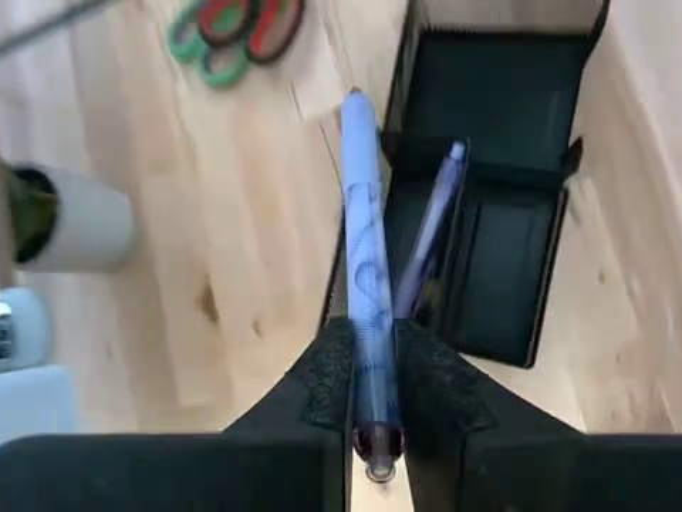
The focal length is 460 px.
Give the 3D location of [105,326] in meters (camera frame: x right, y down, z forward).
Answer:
(-0.190, 0.057, 0.366)

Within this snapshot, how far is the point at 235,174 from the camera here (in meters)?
0.34

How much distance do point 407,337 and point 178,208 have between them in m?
0.30

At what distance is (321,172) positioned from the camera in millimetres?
327

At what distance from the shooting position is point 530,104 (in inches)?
11.56

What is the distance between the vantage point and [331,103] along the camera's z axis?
12.95 inches

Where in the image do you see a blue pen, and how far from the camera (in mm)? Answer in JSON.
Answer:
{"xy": [363, 212], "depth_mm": 114}

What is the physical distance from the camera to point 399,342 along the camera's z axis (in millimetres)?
94

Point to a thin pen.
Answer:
(432, 212)

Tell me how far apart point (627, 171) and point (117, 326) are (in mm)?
377

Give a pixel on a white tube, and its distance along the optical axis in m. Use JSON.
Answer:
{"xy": [74, 225], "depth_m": 0.308}

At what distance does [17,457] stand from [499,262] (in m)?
0.29

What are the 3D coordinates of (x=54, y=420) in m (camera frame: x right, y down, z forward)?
(-0.116, 0.067, 0.182)

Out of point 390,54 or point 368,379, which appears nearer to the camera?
point 368,379

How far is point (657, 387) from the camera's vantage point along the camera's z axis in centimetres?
26.4

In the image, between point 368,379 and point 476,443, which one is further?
point 368,379

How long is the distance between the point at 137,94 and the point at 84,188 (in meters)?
0.10

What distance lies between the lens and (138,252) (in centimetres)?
36.3

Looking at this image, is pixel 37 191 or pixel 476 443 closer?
pixel 476 443

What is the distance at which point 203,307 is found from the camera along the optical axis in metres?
0.34
